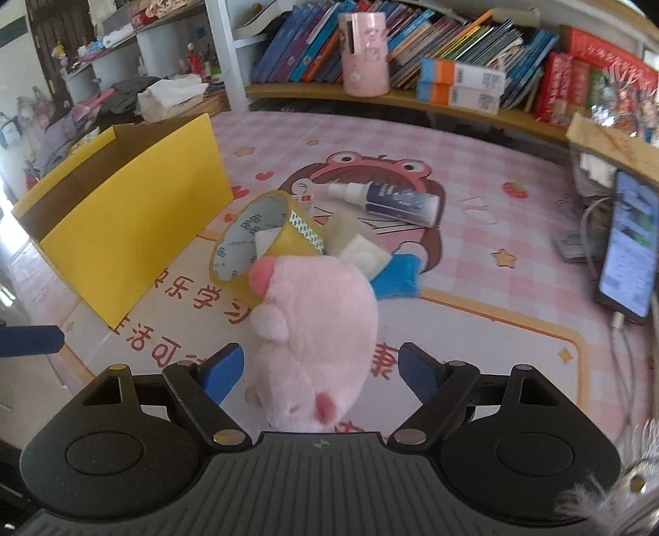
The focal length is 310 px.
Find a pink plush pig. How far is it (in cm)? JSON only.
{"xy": [313, 330], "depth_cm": 14.7}
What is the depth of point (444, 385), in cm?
7.7
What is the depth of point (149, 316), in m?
0.260
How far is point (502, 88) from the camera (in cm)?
37.4
